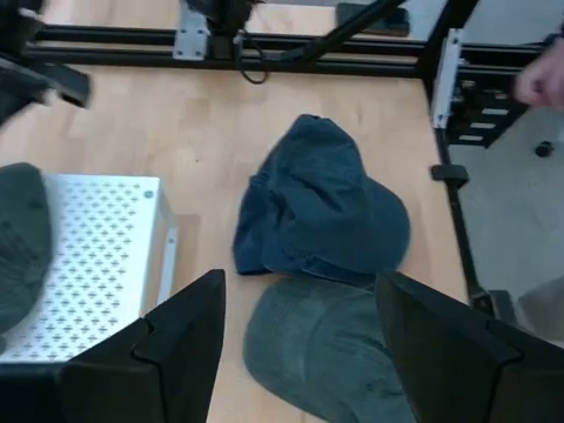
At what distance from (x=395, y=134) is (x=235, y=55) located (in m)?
0.307

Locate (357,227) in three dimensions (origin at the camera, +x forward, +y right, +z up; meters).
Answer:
(0.450, 0.088, -0.019)

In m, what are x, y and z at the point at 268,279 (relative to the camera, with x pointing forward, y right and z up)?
(0.517, -0.019, -0.092)

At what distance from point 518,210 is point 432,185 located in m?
1.225

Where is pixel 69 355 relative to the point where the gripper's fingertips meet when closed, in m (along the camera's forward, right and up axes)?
(0.220, -0.196, -0.109)

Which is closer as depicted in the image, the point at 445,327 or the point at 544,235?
the point at 445,327

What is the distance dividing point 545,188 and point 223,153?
1.592 meters

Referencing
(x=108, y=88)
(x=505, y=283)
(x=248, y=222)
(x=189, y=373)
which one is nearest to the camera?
(x=189, y=373)

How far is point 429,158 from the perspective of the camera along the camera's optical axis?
0.627 m

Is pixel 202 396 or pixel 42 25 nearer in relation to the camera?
pixel 202 396

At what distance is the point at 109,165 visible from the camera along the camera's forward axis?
0.572 m

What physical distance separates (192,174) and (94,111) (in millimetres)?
207

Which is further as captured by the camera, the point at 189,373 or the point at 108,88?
the point at 108,88

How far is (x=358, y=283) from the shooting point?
490mm

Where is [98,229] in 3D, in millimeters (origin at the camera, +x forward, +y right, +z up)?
(384, -190, -19)

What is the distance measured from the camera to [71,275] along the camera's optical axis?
361 mm

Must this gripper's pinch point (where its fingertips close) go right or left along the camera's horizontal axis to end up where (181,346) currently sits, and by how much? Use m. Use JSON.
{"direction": "left", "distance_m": 0.023}

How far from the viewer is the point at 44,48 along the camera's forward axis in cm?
64.3

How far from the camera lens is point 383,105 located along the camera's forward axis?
670 millimetres

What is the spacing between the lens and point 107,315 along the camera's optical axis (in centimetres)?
34.8

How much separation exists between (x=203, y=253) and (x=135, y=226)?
0.149m

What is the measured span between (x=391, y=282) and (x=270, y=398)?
41.5cm

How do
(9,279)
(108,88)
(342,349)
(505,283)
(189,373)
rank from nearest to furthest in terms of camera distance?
(189,373), (9,279), (342,349), (108,88), (505,283)

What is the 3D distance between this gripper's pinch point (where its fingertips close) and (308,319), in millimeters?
353

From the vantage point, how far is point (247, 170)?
1.932 ft

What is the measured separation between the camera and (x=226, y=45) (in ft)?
2.163

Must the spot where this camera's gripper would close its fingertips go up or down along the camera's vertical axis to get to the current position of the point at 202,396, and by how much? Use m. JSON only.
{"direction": "down", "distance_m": 0.021}
